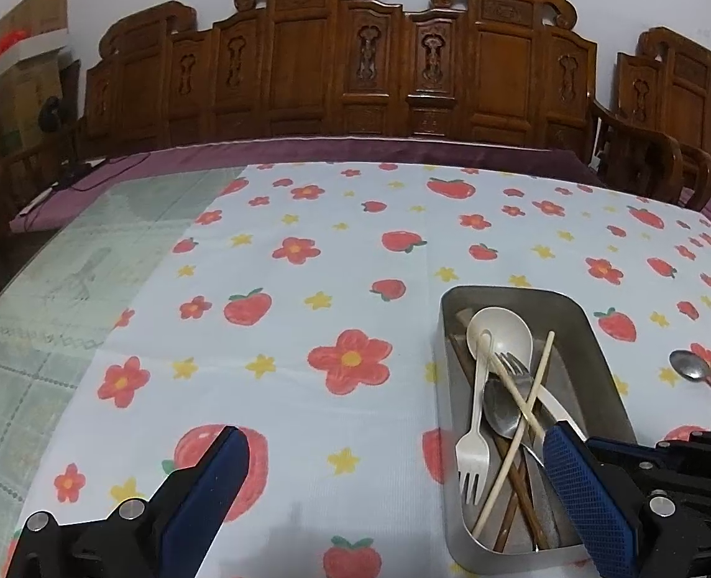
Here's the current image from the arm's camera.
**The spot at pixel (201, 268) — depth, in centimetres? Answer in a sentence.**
Along the camera's viewing axis, the spot at pixel (201, 268) is 43.1 cm out.

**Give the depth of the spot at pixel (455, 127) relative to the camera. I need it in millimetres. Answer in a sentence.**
The distance between the lens and the spot at pixel (455, 127) is 1194 mm.

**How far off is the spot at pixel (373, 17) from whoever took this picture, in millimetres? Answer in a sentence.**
From the lens, the spot at pixel (373, 17) is about 1080 mm away.

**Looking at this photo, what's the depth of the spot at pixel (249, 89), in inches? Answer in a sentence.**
In this image, the depth of the spot at pixel (249, 89) is roughly 48.5 in.

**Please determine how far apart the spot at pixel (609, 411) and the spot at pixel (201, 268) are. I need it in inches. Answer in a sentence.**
The segment joining the spot at pixel (609, 411) and the spot at pixel (201, 268) has a length of 17.2 in.

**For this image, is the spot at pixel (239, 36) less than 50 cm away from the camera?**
No

